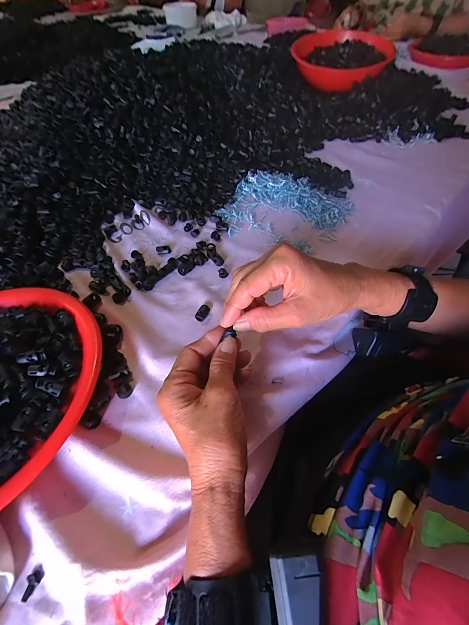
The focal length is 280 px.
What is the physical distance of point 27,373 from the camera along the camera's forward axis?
280 millimetres

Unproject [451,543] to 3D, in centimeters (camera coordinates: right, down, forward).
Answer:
(11.1, 11.9, 14.6)

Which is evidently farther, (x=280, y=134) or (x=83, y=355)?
(x=280, y=134)

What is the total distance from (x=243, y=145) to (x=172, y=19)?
1172 mm

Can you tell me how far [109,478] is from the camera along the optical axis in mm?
248

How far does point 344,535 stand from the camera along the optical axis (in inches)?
7.99

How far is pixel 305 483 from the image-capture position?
28.7cm

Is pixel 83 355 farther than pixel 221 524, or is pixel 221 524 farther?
pixel 83 355

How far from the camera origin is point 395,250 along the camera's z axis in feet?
1.299

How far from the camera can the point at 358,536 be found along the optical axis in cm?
19.6

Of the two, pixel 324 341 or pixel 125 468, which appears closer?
pixel 125 468

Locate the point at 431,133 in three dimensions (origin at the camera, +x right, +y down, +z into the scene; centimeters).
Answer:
(39.7, -36.2, 57.2)

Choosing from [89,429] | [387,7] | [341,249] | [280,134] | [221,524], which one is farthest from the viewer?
[387,7]

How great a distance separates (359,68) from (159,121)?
466 mm

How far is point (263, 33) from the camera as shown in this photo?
1084 millimetres

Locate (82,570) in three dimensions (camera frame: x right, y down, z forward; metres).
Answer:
(-0.110, 0.187, 0.205)

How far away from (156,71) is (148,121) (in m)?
0.132

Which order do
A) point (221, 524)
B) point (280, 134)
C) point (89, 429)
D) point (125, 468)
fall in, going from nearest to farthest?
1. point (221, 524)
2. point (125, 468)
3. point (89, 429)
4. point (280, 134)

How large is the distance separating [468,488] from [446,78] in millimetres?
992

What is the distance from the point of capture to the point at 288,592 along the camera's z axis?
16.8 centimetres

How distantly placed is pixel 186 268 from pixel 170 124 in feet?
0.969

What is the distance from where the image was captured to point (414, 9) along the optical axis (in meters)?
0.946

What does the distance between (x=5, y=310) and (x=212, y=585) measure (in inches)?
14.11
